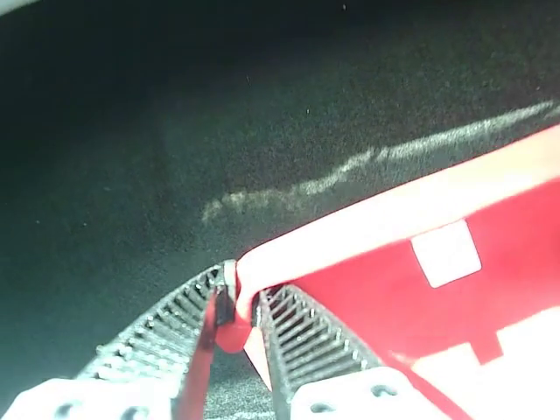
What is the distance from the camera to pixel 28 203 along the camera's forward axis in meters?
0.260

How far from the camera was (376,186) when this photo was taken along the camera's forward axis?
21.7 cm

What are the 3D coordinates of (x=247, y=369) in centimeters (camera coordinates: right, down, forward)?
(-1.3, 9.2, 22.2)

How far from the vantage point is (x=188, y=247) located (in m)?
0.238

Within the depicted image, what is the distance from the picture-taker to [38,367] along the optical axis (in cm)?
25.0

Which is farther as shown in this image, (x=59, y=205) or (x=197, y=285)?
(x=59, y=205)

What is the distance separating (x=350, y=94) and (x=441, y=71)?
0.162 ft

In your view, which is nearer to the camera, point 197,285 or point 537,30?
point 197,285

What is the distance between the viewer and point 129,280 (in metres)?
0.244

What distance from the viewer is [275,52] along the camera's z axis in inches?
9.28

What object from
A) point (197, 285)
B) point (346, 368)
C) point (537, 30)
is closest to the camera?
point (346, 368)

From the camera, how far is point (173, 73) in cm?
24.7

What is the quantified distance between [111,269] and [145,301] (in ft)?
0.099

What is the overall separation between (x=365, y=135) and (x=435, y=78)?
4.8cm

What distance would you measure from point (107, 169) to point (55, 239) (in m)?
0.056

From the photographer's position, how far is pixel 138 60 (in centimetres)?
25.2

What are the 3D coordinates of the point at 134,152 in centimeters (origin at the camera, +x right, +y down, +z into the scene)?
(-8.4, -3.2, 24.8)
